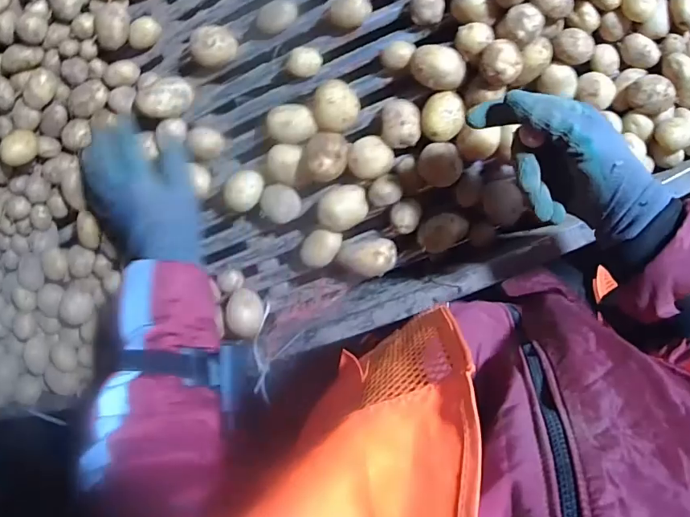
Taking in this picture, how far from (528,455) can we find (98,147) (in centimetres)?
50.5

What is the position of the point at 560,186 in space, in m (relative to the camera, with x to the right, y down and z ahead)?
(0.169, -0.052, 0.359)

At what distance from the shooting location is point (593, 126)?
12.59 inches

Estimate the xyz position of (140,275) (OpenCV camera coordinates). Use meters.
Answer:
(-0.183, 0.019, 0.421)

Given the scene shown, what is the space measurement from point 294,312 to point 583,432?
0.403 m

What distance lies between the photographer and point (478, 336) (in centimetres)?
39.0

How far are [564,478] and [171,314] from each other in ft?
1.090

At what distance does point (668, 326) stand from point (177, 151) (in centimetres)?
49.3

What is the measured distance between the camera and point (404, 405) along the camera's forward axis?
0.269 metres

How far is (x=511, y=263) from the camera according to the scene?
0.485 meters

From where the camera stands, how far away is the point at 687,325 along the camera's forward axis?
1.024 ft

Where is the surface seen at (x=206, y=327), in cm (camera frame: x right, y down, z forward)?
(-12.7, 6.6, 44.6)

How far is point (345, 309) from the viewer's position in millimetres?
531

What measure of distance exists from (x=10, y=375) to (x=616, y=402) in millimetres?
763

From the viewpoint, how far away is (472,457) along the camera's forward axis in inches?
7.94

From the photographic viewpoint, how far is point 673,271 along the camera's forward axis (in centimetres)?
29.5

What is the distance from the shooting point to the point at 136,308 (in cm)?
40.7

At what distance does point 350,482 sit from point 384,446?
28 millimetres
